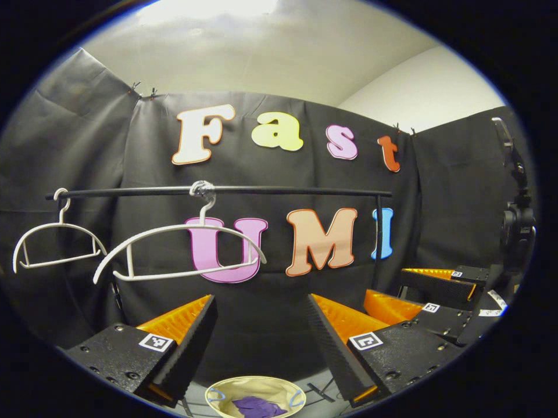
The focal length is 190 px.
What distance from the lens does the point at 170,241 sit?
58.2 centimetres

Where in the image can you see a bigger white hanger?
(179, 252)

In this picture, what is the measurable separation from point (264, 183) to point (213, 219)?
0.772 feet

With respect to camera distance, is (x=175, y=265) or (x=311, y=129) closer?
(x=175, y=265)

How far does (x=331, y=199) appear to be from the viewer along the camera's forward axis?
0.70 m

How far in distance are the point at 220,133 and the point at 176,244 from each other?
1.711 ft

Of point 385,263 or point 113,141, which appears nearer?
point 113,141

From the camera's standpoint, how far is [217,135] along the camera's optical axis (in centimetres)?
66.5

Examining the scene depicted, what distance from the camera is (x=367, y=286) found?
0.72 meters

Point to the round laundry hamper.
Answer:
(224,385)

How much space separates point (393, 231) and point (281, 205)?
584 millimetres

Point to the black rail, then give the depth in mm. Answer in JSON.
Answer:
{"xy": [238, 190], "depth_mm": 330}

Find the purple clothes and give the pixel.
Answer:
(256, 406)

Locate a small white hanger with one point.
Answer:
(57, 241)

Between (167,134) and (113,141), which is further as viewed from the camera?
(167,134)

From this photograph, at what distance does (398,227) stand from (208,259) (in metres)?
0.87

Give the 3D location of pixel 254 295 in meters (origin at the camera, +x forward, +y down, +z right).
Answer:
(0.611, 0.361, -0.085)

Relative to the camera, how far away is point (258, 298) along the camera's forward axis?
24.13 inches

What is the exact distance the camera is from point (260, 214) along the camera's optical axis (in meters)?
0.65

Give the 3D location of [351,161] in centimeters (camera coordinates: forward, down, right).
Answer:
(78.2, -24.5, 33.5)

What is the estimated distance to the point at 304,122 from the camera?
757mm

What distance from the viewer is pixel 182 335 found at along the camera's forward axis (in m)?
0.07
